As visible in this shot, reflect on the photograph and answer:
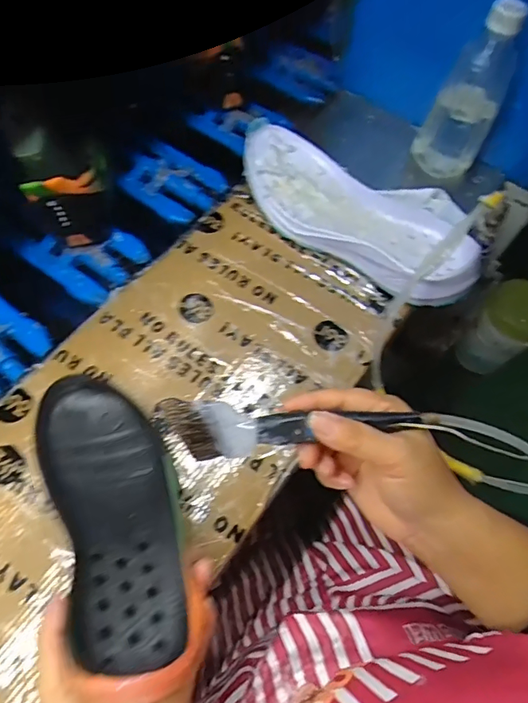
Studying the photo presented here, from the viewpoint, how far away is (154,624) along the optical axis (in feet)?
0.976

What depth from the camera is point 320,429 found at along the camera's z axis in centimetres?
27.5

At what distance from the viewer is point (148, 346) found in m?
0.454

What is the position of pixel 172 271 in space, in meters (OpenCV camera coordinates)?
(-0.092, -0.080, 0.489)

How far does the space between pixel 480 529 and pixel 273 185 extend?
0.380m

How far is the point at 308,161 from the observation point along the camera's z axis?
0.533 m

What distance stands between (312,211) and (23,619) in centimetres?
43.9

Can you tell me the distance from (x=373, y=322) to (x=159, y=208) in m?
0.299

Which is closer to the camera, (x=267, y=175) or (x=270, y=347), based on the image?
(x=270, y=347)

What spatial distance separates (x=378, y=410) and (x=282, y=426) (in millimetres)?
62

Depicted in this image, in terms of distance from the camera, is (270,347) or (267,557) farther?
(267,557)

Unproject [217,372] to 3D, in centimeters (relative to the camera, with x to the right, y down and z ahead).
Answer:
(-4.3, 1.9, 44.9)

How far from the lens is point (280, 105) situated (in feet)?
2.236

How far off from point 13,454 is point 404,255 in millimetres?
413

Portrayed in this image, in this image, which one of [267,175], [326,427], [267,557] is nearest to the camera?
[326,427]

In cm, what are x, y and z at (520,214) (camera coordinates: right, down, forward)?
(32.4, -17.3, 60.7)

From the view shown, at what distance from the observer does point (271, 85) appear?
2.208 ft

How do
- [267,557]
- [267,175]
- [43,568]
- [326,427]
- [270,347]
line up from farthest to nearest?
[267,557]
[267,175]
[270,347]
[43,568]
[326,427]

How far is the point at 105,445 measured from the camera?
0.394m

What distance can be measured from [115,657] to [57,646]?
0.108 feet

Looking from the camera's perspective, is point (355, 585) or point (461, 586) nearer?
point (461, 586)

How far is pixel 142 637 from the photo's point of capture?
292mm

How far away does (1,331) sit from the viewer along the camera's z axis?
0.499 m
